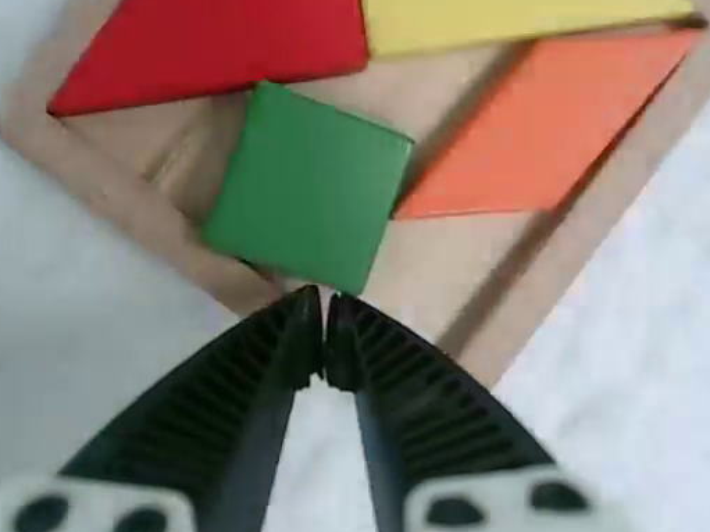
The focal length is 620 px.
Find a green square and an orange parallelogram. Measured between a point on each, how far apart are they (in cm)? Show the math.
Green square: at (309, 188), depth ≈ 13.4 cm
Orange parallelogram: at (543, 120), depth ≈ 13.3 cm
Offset across the image ≈ 5.2 cm
Depth offset = 13.4 - 13.3 = 0.1 cm
Straight-line distance = sqrt(offset across the image^2 + depth offset^2) = sqrt(5.2^2 + 0.1^2) = 5.2 cm
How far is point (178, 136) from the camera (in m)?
0.140
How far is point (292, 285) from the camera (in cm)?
14.1
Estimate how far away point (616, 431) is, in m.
0.147
